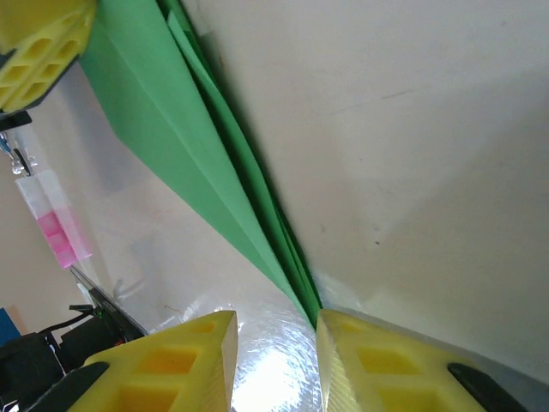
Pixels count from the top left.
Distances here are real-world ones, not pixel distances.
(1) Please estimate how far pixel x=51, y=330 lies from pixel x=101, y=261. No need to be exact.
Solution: 0.15m.
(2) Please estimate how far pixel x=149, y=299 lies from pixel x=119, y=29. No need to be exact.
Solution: 0.21m.
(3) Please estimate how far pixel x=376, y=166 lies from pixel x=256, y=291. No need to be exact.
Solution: 0.08m.
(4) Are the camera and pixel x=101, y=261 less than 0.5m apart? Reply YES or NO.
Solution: YES.
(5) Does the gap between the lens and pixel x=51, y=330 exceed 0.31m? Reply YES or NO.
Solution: YES.
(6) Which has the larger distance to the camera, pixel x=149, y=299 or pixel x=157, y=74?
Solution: Pixel x=149, y=299.
